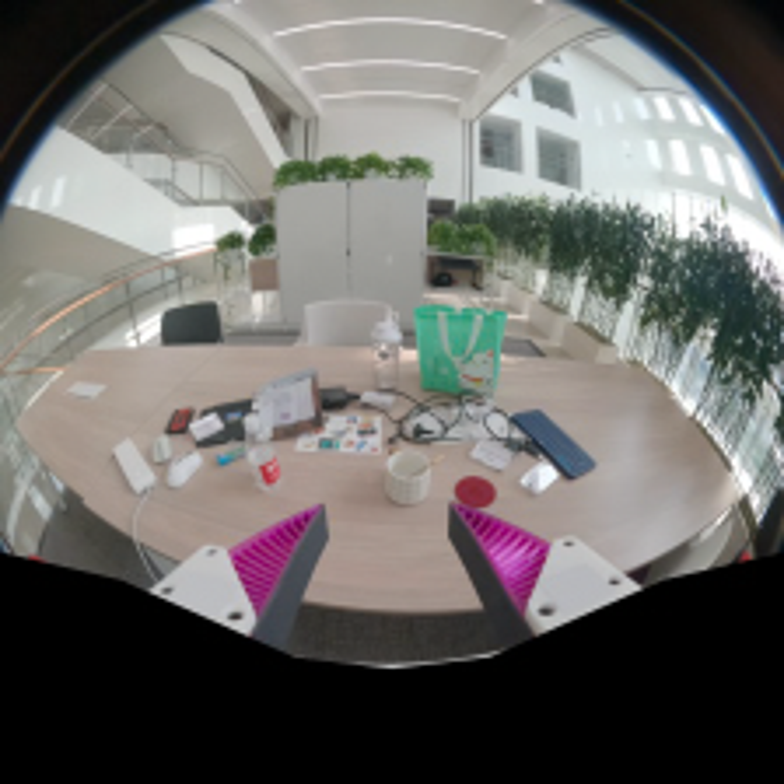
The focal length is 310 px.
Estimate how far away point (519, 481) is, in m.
0.63
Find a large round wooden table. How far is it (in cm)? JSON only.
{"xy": [369, 544], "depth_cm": 49.8}
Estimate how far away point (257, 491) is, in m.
0.58
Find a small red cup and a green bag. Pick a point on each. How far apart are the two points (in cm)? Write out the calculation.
Small red cup: at (477, 498), depth ~ 58.9 cm
Green bag: at (460, 344), depth ~ 85.5 cm
Difference in the image plane ~ 35.5 cm
Depth difference = 85.5 - 58.9 = 26.6 cm
Straight-line distance = sqrt(difference in the image plane**2 + depth difference**2) = sqrt(35.5**2 + 26.6**2) = 44.4 cm
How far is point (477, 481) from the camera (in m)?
0.64
